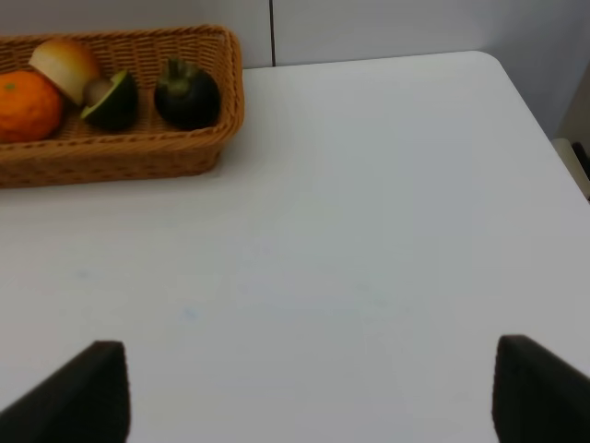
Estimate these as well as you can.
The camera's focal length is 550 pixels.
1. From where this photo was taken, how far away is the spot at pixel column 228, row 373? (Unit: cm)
Roughly 40.3 cm.
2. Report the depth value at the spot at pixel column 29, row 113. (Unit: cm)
Maybe 50.9 cm.
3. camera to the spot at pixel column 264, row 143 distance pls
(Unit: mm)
Approximately 579 mm.
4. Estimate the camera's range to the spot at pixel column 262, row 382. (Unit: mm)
That's 397 mm.
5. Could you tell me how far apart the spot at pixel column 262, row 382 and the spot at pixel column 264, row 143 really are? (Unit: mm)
Best guess: 268 mm.
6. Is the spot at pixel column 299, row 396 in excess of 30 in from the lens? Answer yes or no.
No.
